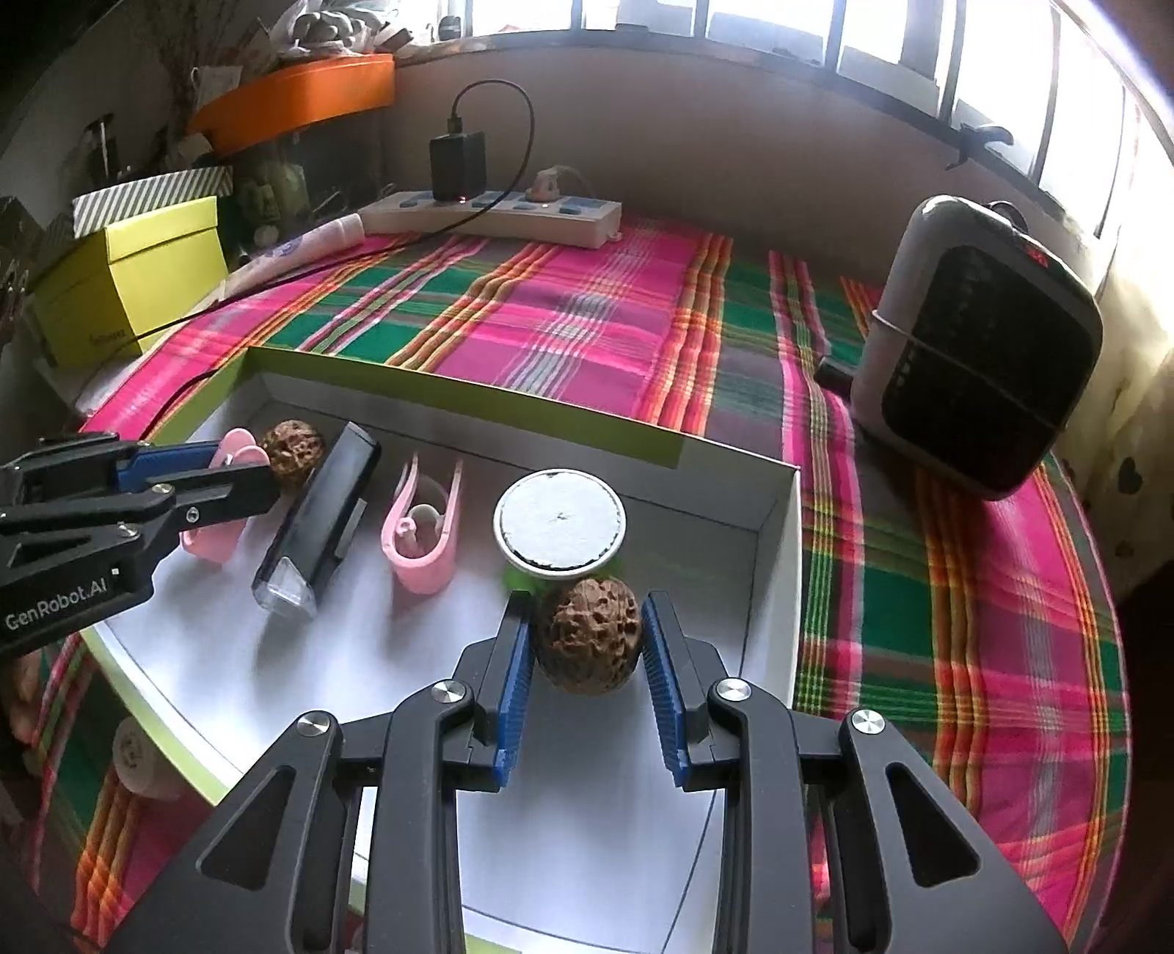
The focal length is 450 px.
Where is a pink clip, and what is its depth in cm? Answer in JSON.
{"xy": [417, 538], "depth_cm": 13.4}
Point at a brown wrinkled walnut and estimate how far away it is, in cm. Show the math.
Position in the image: (588, 630)
Edge pixels: (537, 633), (641, 639)
Size in the image = √((641 - 537)² + (639 - 633)²) = 104 px
Actual size ≈ 2.5 cm
Depth = focal length · actual size / size in the image = 450 · 2.5 / 104 = 10.8 cm
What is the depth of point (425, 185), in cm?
46.4
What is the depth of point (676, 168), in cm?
38.4
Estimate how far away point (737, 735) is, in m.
0.070
